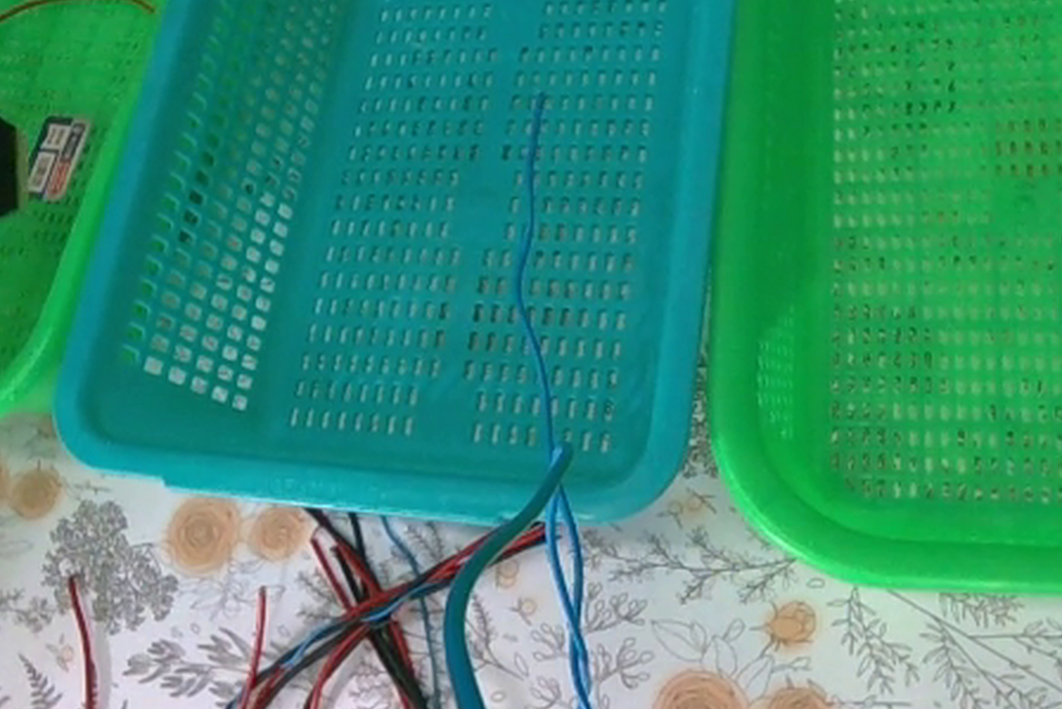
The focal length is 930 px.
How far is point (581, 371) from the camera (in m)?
0.445
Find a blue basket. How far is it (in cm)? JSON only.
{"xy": [299, 330], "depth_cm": 48.4}
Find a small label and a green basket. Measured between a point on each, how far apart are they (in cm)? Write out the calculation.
Small label: at (62, 141), depth ~ 55.2 cm
Green basket: at (1015, 288), depth ~ 41.5 cm
Offset in the image plane ~ 51.7 cm
Depth offset = 55.2 - 41.5 = 13.7 cm
Distance = sqrt(offset in the image plane**2 + depth offset**2) = sqrt(51.7**2 + 13.7**2) = 53.5 cm
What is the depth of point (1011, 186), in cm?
42.9
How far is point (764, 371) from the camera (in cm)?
35.5
